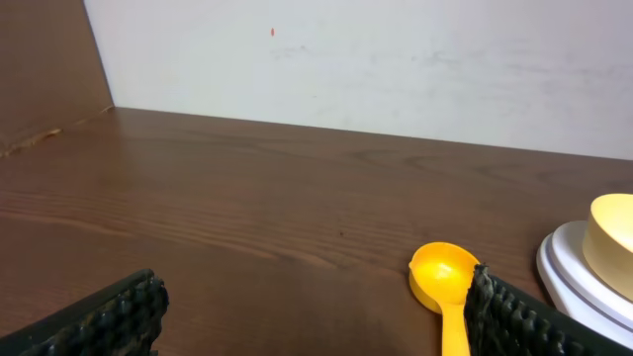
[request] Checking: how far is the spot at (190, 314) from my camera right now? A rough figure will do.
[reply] 0.27 metres
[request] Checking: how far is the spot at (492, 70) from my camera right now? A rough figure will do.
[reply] 0.53 metres
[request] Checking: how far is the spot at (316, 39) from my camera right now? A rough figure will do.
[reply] 0.55 metres
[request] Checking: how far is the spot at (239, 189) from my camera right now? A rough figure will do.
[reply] 0.42 metres
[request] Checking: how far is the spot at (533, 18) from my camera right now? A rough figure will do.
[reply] 0.48 metres
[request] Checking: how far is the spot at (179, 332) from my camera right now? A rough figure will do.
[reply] 0.25 metres
